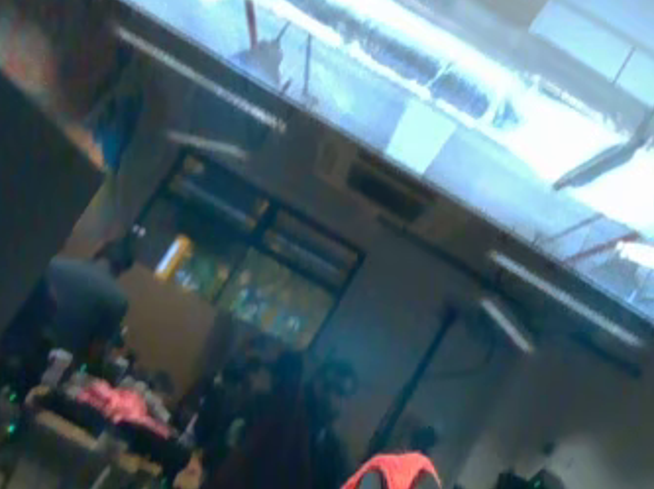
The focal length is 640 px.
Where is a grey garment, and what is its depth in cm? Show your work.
Location: (77, 323)
Opposite edges: (83, 262), (93, 340)
Span in the image = sqrt((93 - 83)**2 + (340 - 262)**2) = 79 px
True span ~ 6.9 cm
Depth = focal length * true span / span in the image = 640 * 6.9 / 79 = 55.9 cm
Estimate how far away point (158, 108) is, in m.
0.601
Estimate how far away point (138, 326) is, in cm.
55.4
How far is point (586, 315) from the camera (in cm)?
63.0
